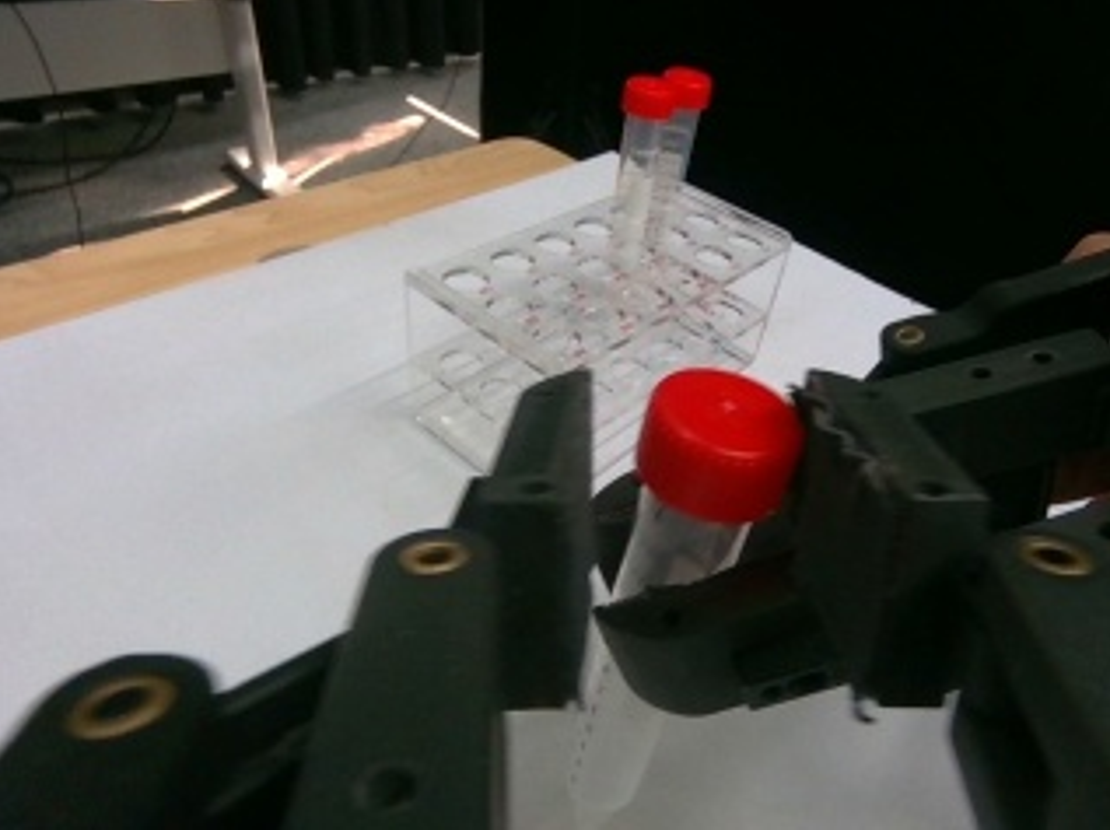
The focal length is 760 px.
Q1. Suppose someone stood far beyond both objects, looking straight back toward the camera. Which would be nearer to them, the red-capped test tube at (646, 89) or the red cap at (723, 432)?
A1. the red-capped test tube

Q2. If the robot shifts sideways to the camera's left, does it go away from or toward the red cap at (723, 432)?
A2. away from

